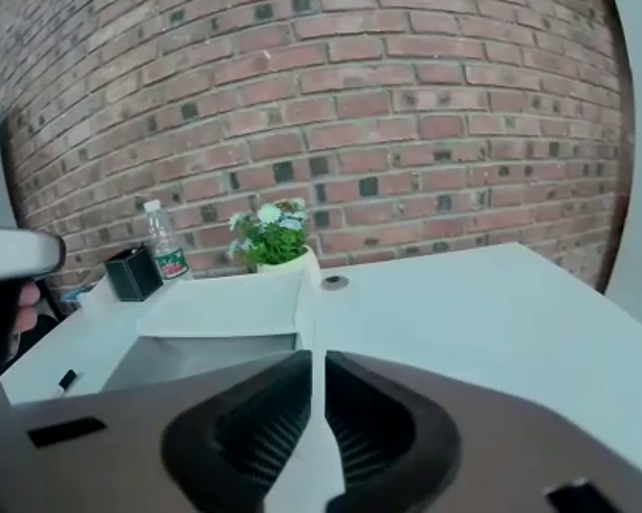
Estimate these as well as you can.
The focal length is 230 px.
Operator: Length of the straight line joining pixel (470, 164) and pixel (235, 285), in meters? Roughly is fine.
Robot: 0.56 m
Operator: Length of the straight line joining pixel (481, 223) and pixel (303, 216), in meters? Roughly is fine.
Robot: 0.44 m
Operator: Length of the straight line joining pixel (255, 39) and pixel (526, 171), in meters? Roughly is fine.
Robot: 0.71 m
